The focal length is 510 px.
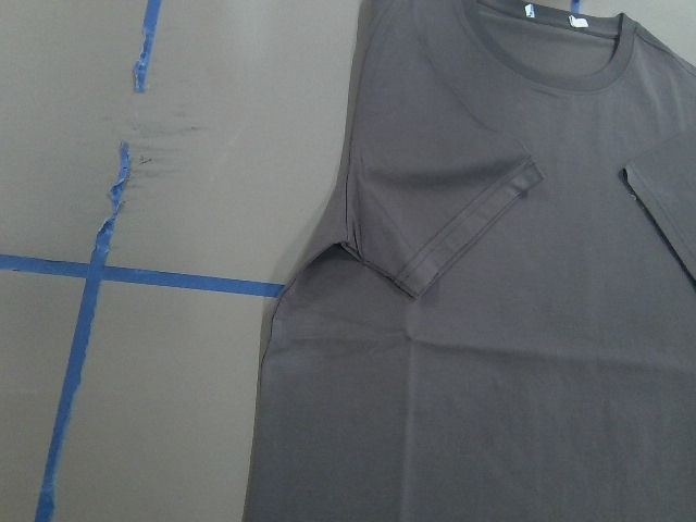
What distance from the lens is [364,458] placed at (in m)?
0.35

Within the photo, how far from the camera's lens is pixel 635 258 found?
0.45 m

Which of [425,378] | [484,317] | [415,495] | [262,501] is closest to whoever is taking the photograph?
[262,501]

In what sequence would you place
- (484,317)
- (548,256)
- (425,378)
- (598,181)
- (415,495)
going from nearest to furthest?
(415,495) < (425,378) < (484,317) < (548,256) < (598,181)

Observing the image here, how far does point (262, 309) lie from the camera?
36.2cm

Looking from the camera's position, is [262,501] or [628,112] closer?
[262,501]

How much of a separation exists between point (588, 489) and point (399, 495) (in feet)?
0.48

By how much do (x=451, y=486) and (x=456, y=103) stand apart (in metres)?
0.32

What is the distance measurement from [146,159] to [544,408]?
0.35 m

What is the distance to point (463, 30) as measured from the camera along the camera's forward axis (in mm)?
481

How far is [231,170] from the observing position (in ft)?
1.27

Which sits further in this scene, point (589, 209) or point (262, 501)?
point (589, 209)

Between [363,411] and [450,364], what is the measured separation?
76mm

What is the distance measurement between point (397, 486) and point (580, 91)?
0.40m

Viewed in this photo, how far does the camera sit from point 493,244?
0.42 meters

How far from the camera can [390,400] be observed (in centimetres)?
36.2

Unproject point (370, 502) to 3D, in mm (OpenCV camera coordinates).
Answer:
(15, 161, 340)

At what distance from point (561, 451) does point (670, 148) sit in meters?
0.32

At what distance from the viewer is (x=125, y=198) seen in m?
0.36

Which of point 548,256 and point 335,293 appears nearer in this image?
point 335,293

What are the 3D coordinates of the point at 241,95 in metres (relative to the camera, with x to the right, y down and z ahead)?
(-0.086, -0.136, 0.409)

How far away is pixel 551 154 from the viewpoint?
460 millimetres

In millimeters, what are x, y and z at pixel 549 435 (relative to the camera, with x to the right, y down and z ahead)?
(152, 129, 381)
